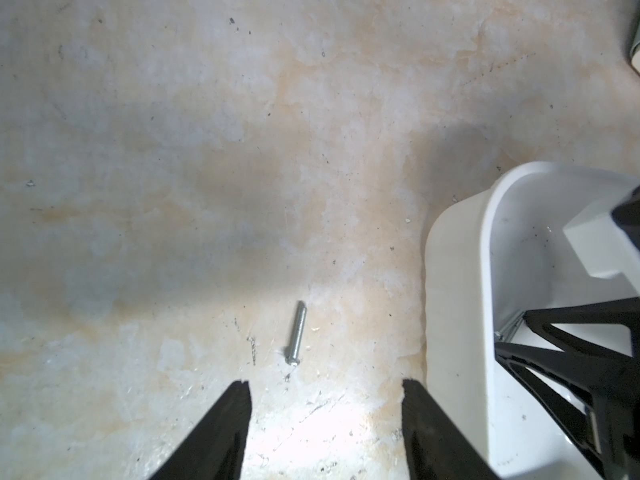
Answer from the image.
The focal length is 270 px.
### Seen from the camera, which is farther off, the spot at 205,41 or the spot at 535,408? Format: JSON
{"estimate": "spot at 535,408"}

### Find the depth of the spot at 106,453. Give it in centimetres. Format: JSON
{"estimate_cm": 14.6}

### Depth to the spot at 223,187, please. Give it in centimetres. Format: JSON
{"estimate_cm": 17.0}

